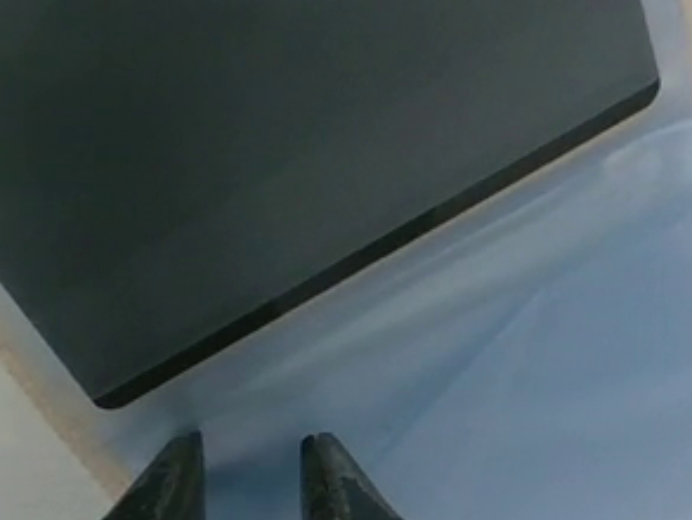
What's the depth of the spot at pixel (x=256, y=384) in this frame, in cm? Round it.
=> 14 centimetres
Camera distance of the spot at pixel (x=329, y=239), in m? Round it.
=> 0.13 metres
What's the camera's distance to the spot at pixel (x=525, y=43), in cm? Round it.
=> 13 centimetres
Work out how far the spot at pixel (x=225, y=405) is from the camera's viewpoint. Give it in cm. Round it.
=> 14 centimetres
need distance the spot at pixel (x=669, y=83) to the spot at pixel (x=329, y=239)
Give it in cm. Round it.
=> 5 centimetres
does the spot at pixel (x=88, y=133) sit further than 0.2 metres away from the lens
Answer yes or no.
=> no
